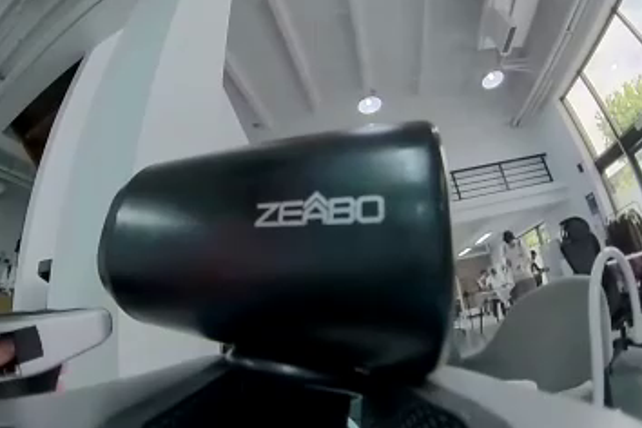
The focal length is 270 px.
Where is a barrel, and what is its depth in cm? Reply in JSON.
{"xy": [285, 249], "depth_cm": 7.8}
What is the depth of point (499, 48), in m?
3.682
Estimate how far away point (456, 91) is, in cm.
546.4
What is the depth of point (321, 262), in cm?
7.5
